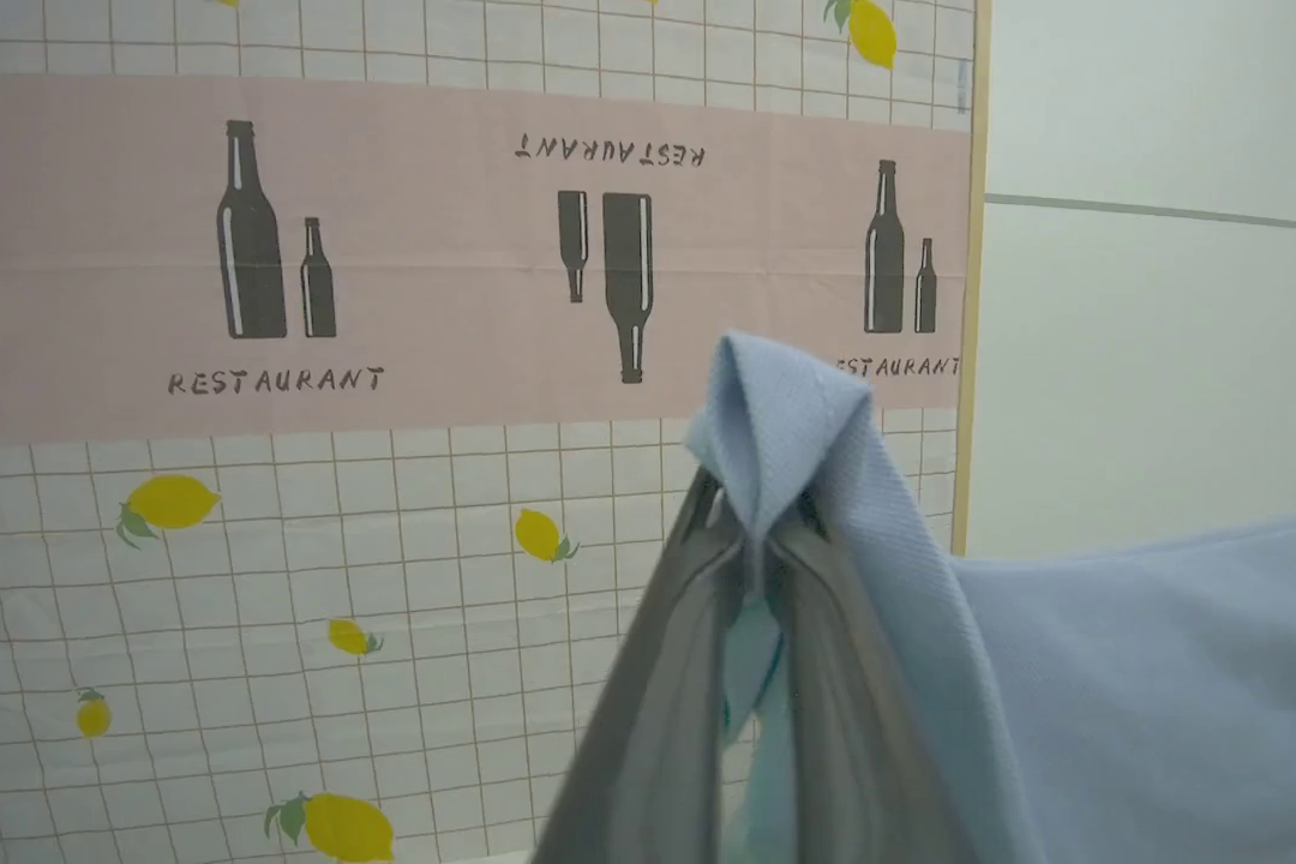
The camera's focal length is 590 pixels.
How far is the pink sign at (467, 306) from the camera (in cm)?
52.3
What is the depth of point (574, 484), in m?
0.58
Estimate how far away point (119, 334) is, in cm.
46.7
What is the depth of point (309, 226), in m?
0.49
